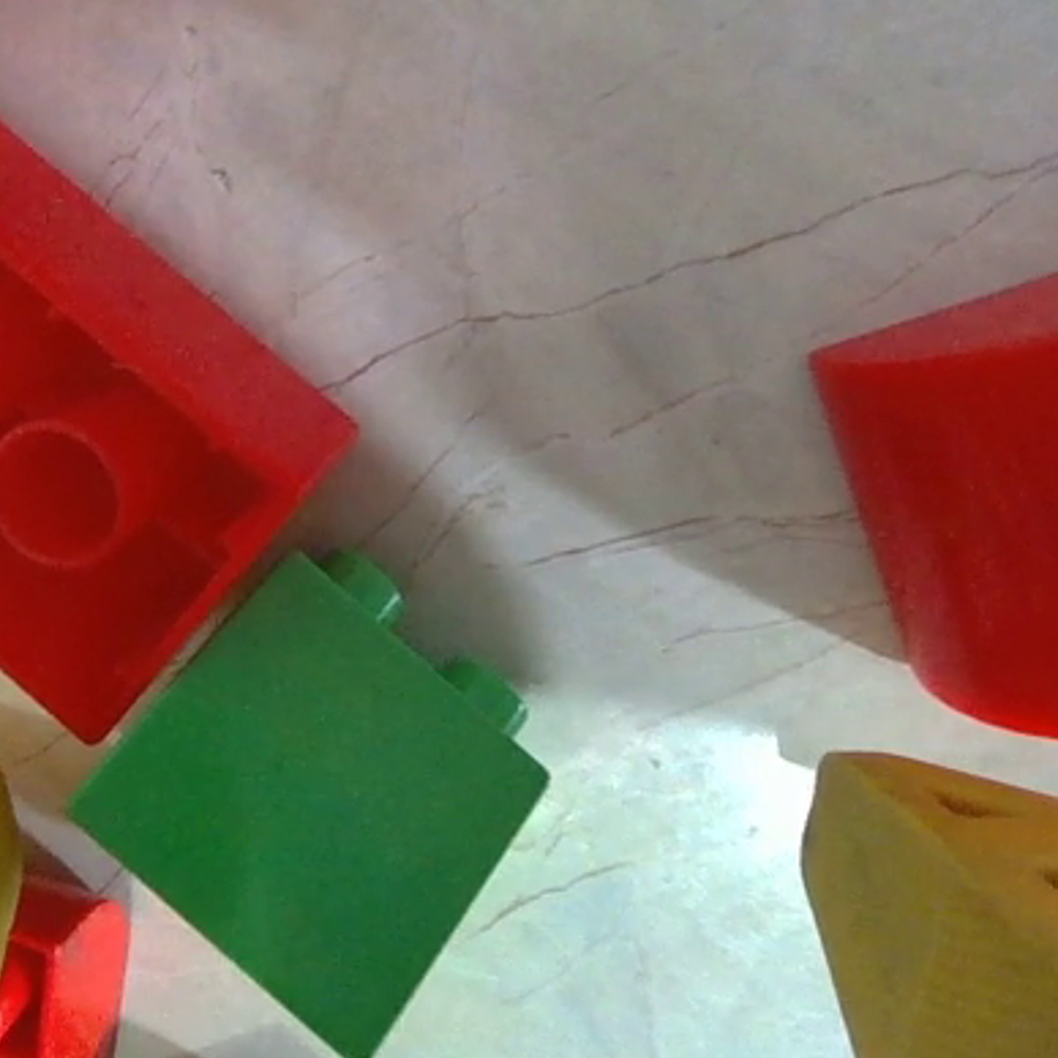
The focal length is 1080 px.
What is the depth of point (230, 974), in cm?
12.5
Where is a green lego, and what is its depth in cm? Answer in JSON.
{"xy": [323, 792], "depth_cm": 9.0}
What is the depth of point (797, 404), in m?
0.094
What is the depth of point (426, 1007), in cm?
11.9
